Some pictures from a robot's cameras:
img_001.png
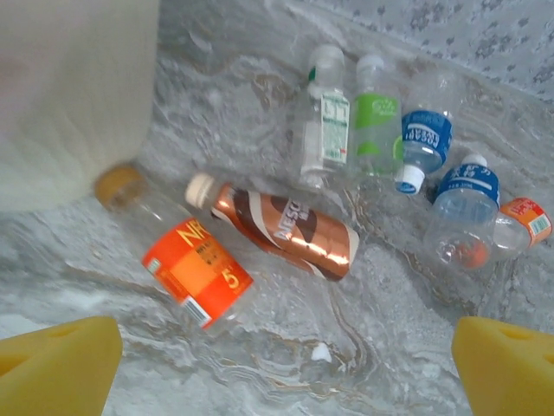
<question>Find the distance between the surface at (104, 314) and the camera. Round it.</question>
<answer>Around 11 inches</answer>
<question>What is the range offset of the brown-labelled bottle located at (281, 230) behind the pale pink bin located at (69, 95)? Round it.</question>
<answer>Around 5 inches</answer>
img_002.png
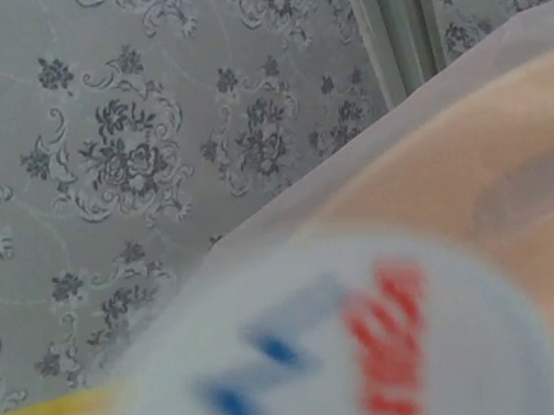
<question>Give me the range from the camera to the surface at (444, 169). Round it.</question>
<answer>Around 5 inches</answer>
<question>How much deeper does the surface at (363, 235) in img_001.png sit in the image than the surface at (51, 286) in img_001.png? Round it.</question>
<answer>Around 4 inches</answer>
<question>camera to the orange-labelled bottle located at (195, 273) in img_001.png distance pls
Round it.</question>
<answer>Around 10 inches</answer>
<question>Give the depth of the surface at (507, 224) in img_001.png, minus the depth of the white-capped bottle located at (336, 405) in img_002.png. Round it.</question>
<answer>13 inches</answer>
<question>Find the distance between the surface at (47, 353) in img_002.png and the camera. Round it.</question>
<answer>Around 10 inches</answer>
